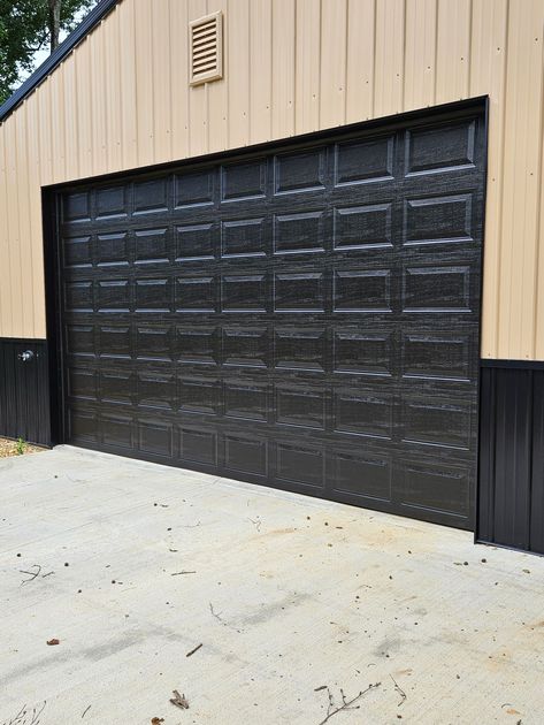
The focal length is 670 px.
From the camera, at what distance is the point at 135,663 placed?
2721 millimetres

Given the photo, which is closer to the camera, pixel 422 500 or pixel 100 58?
pixel 422 500

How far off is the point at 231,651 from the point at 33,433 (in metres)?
5.03

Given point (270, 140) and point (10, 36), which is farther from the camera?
point (10, 36)

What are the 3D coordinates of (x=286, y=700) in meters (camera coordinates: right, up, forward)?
(0.05, -1.23, 2.45)

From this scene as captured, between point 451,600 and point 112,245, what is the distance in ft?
15.0

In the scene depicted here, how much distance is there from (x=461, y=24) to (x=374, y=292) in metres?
1.70

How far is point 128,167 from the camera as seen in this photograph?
6.04 metres

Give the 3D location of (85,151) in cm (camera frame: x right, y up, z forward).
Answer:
(-178, 202, 641)

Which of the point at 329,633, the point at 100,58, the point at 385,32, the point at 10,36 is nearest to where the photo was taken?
the point at 329,633

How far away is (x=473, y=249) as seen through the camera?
412 centimetres

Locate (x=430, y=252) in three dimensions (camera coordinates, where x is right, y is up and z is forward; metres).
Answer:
(1.02, 0.71, 4.33)

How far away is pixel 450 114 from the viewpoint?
13.6ft

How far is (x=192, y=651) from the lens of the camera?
2.79m

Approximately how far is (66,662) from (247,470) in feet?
9.21

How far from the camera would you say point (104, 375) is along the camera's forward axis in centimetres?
660

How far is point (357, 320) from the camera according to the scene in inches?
185

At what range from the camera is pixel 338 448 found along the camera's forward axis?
486cm

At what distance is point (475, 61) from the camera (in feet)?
12.9

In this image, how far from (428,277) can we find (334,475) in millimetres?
1581

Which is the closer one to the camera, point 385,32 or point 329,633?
point 329,633

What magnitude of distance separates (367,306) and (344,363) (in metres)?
0.44

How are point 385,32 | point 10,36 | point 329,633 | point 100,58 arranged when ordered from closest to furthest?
point 329,633, point 385,32, point 100,58, point 10,36
